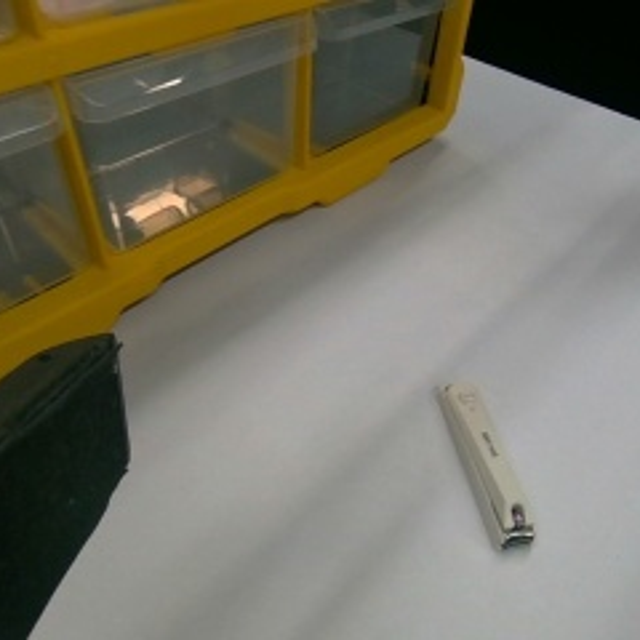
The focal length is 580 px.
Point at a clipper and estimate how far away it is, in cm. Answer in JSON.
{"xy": [508, 513], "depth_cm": 19.3}
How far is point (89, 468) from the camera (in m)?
0.08
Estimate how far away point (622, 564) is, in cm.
19.8
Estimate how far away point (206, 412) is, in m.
0.23
